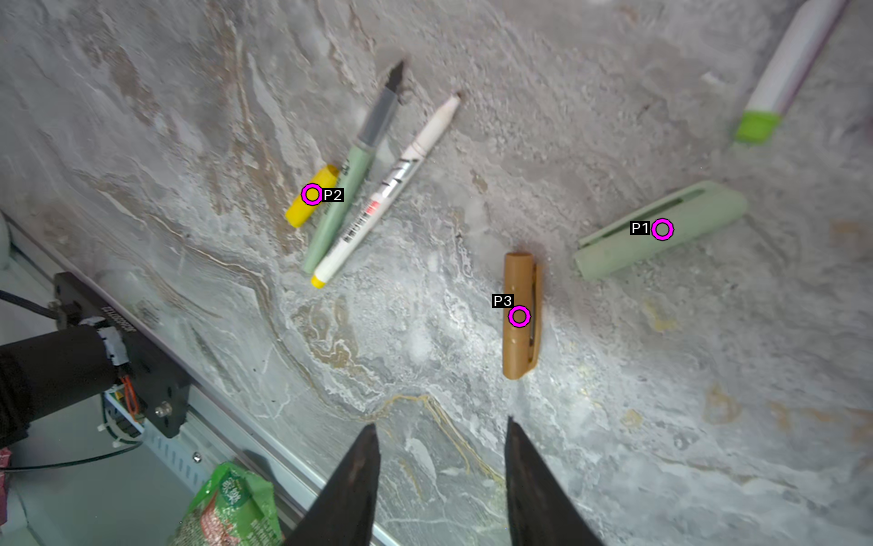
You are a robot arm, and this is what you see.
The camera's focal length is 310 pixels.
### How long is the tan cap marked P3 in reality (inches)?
2.2

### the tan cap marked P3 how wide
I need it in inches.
0.7

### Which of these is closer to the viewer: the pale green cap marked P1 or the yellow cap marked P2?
pale green cap

